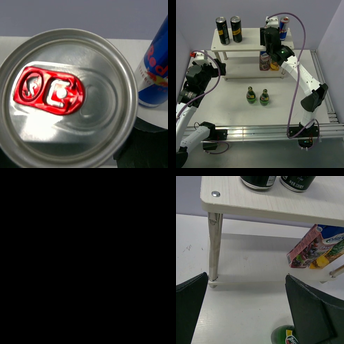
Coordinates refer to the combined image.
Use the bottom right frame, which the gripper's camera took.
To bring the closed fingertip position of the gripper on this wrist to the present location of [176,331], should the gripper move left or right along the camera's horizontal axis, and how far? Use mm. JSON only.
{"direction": "left", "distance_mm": 40}

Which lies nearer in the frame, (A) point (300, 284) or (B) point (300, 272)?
(A) point (300, 284)

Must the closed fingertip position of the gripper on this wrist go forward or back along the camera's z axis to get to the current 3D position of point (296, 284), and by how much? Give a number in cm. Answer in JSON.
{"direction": "back", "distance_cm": 3.0}

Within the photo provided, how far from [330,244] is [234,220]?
0.43m

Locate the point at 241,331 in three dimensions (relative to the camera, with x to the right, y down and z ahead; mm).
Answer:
(-57, 222, 419)

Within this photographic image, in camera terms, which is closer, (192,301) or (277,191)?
(192,301)

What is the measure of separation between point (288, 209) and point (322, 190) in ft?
0.40

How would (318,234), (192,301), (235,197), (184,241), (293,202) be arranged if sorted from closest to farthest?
(192,301), (235,197), (293,202), (318,234), (184,241)

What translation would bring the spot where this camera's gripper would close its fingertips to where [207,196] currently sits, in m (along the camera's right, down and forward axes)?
(-0.054, -0.103, 0.027)

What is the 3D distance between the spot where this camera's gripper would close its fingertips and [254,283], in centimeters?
30.7

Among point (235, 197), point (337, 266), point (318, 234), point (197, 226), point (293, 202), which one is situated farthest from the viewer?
point (337, 266)

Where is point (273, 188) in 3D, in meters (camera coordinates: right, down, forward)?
(0.023, -0.122, 0.233)

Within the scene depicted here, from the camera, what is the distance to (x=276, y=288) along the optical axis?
53.0 cm

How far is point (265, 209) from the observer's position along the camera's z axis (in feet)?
0.65

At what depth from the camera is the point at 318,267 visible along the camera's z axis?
21.27 inches

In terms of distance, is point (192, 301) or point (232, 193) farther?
point (232, 193)

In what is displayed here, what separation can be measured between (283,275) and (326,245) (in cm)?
17.0

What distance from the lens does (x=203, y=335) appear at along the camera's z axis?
1.259ft

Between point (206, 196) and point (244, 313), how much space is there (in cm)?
37.8

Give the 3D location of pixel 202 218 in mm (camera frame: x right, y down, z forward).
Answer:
(-258, -184, 594)

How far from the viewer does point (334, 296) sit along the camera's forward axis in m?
0.59

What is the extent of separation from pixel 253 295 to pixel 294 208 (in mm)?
349

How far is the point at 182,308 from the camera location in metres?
0.09

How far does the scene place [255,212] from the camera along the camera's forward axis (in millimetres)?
197

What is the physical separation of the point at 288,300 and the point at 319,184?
0.864 feet

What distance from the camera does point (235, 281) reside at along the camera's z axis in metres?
0.43

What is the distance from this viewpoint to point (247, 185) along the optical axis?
8.11 inches
